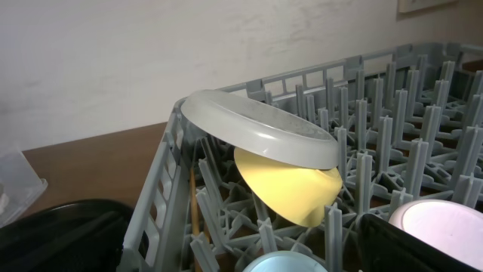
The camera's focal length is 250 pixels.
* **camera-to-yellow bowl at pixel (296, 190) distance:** 8.4 inches
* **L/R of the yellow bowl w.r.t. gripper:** Right
